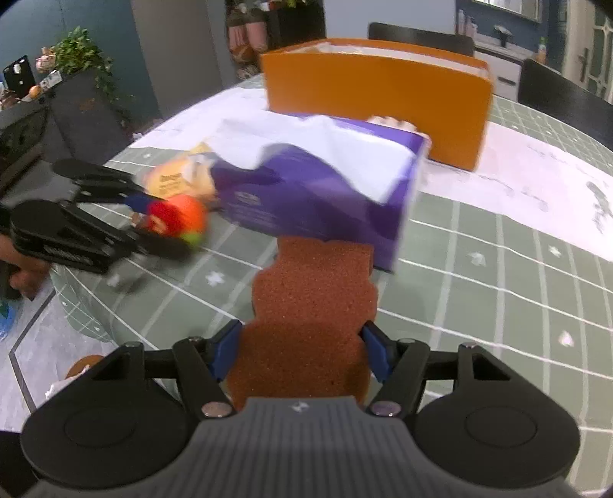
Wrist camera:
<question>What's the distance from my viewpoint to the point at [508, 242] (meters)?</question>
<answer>~0.215 meters</answer>
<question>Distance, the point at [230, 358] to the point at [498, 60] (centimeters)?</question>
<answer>~219.0 centimeters</answer>
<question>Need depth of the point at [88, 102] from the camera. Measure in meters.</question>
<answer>~1.140 meters</answer>
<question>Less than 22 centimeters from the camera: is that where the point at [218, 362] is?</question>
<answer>yes</answer>
